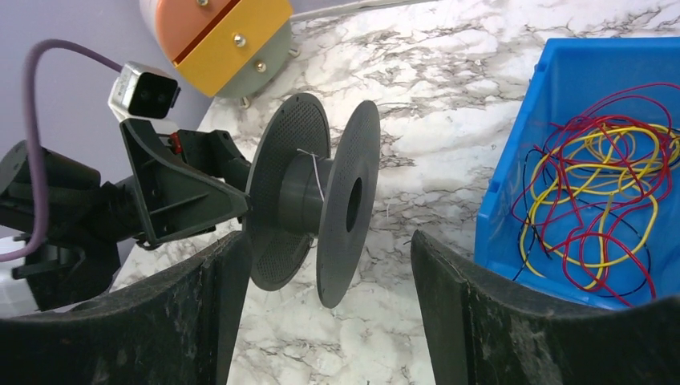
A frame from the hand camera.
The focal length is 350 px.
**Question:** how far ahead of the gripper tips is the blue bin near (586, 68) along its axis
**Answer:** 23.3 cm.

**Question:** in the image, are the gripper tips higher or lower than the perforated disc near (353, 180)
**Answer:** Lower.

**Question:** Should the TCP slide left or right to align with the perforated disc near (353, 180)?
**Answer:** Right.

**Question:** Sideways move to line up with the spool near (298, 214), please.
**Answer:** Left by 3.2 cm.

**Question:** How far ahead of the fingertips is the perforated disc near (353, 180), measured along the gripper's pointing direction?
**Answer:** 12.7 cm.

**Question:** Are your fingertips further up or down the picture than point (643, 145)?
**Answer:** Down.

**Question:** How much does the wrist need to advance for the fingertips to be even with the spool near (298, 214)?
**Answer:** 9.8 cm.

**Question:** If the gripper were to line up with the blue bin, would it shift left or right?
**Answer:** Right.

